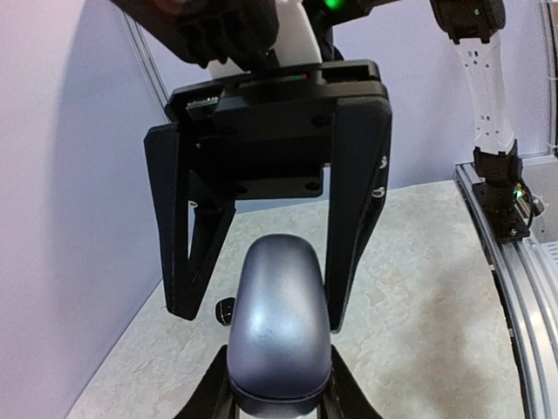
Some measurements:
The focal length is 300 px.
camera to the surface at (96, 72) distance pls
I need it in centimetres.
58.6 centimetres

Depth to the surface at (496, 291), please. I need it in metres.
0.342 metres

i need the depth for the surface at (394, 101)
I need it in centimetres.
63.4 centimetres

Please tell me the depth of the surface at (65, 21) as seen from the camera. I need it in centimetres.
48.8 centimetres

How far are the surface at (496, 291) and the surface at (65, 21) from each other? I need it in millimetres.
1011 millimetres

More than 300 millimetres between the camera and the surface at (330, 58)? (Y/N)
N

